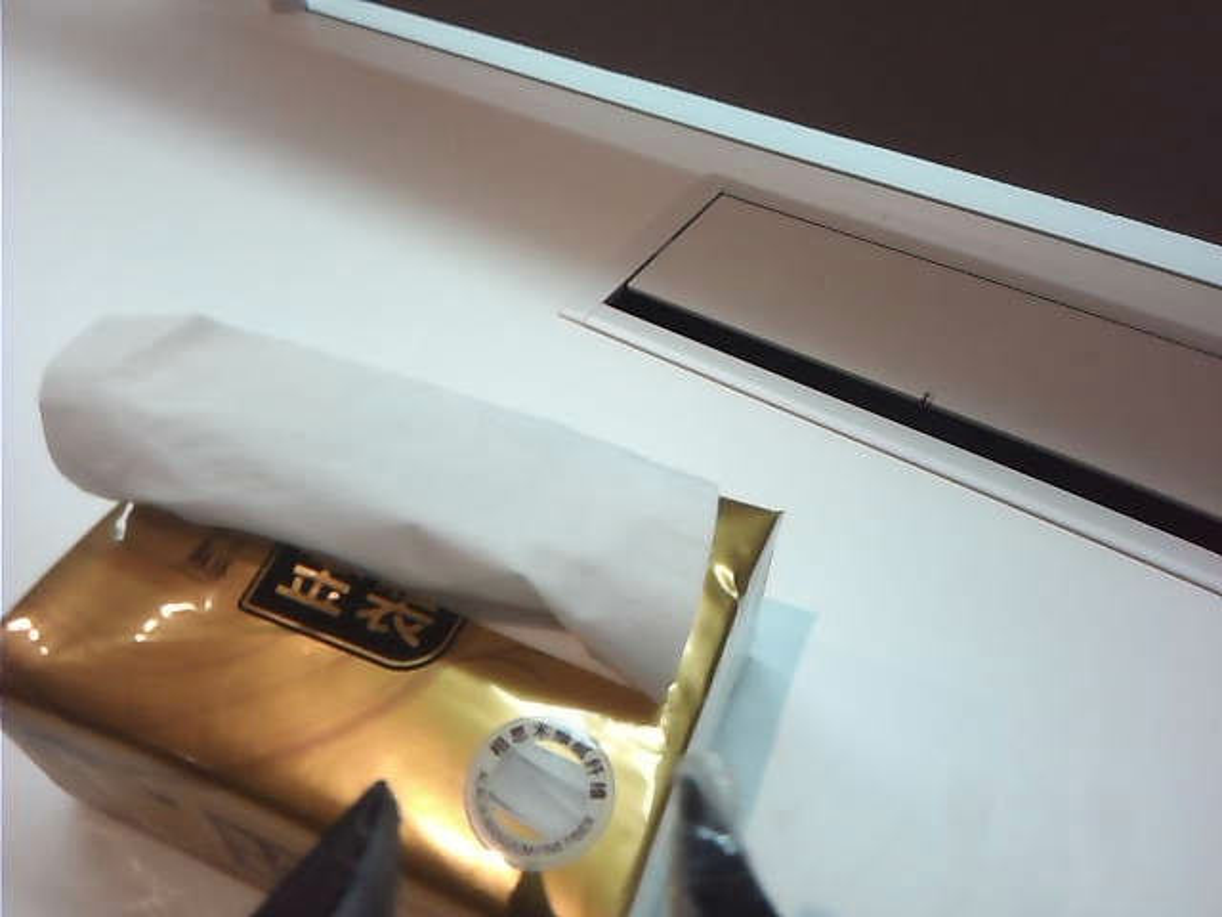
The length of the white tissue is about 130 millimetres.
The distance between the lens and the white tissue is 152 millimetres.
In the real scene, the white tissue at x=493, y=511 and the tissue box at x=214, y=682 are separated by 59 millimetres, point to point.
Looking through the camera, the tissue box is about 156 millimetres away.
